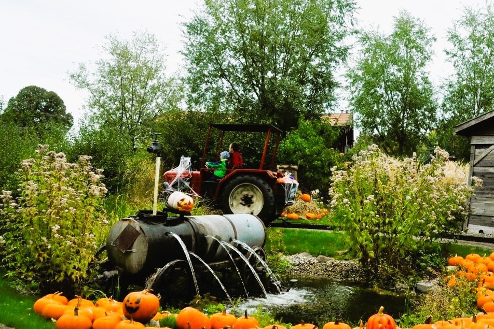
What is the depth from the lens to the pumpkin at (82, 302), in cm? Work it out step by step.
Edge pixels: (67, 303), (94, 305)
Actual size across the view: about 25.3 cm
Size in the image = sqrt((94 - 67)^2 + (305 - 303)^2) = 27 px
Focal length: about 460 px
Depth = focal length * actual size / size in the image = 460 * 25.3 / 27 = 431.0 cm
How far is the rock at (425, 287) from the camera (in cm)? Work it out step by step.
Edge pixels: (415, 286), (433, 286)
Actual size across the view: about 27.6 cm
Size in the image = 433 - 415 = 18 px
Depth = focal length * actual size / size in the image = 460 * 27.6 / 18 = 705.3 cm
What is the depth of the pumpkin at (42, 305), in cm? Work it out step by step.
Edge pixels: (36, 313), (59, 301)
Actual size across the view: about 23.7 cm
Size in the image = sqrt((59 - 36)^2 + (313 - 301)^2) = 26 px
Depth = focal length * actual size / size in the image = 460 * 23.7 / 26 = 419.3 cm
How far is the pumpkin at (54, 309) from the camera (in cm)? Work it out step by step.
Edge pixels: (42, 309), (67, 309)
Actual size across the view: about 22.7 cm
Size in the image = 67 - 42 = 25 px
Depth = focal length * actual size / size in the image = 460 * 22.7 / 25 = 417.7 cm
